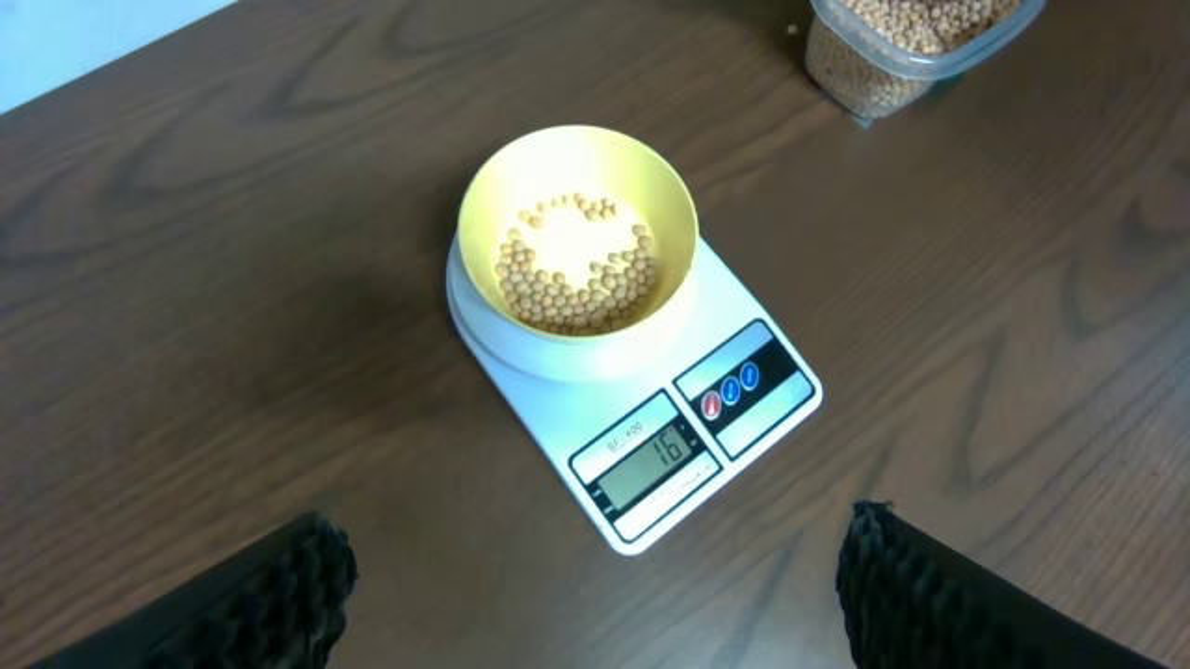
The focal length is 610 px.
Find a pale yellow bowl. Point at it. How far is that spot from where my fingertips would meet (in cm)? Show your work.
Where the fingertips would meet: pixel (593, 550), depth ≈ 9.5 cm
Pale yellow bowl: pixel (568, 158), depth ≈ 33.2 cm
Ahead = object depth - fingertip depth = 33.2 - 9.5 = 23.7 cm
Right of the fingertips ≈ -1.7 cm
Down from the fingertips ≈ -13.1 cm
Distance = sqrt(ahead^2 + right^2 + down^2) = sqrt(23.7^2 + (-1.7)^2 + (-13.1)^2) = 27.1 cm
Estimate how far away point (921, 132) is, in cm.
43.7
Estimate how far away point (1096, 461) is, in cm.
35.8
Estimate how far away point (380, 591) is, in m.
0.313
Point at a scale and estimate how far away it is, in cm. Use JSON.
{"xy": [651, 435], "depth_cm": 33.2}
